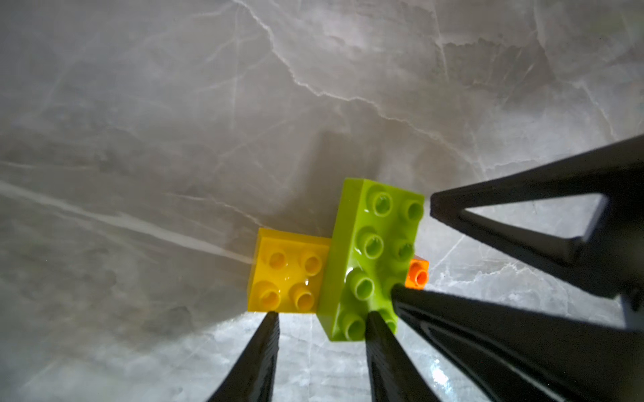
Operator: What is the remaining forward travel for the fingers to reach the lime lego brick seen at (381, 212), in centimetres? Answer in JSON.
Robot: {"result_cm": 1.5}
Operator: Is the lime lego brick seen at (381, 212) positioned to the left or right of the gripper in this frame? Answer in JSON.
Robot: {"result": "right"}
